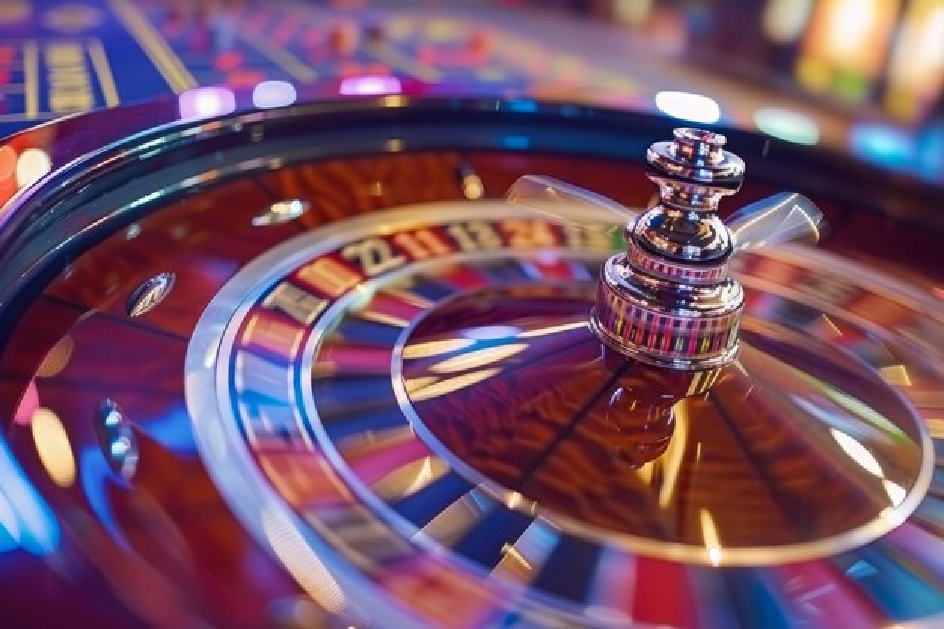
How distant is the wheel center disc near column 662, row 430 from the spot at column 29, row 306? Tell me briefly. Approximately 37.4 centimeters.
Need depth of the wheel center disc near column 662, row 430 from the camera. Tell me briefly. Depth: 84.6 centimeters.
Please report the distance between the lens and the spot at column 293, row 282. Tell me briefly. It's 102.2 centimeters away.
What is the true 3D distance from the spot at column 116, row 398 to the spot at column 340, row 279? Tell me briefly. It's about 24.3 centimeters.
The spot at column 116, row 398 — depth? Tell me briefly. Somewhere near 83.8 centimeters.
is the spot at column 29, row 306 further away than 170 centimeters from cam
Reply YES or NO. NO
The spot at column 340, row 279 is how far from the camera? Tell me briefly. It's 104.6 centimeters away.
